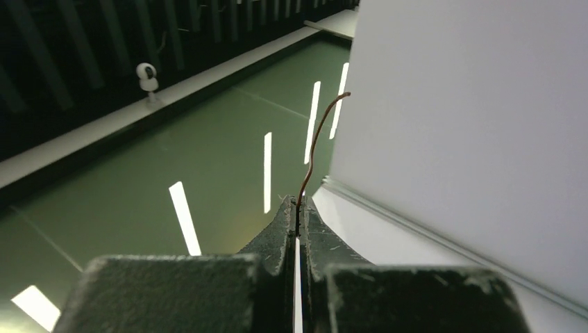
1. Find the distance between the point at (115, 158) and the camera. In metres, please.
1.325
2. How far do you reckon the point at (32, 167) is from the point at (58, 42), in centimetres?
52.7
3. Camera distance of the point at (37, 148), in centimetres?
122.1
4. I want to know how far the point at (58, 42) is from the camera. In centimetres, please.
124.0
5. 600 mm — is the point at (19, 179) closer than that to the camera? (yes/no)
No.
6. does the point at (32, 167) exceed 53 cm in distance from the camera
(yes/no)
Yes.
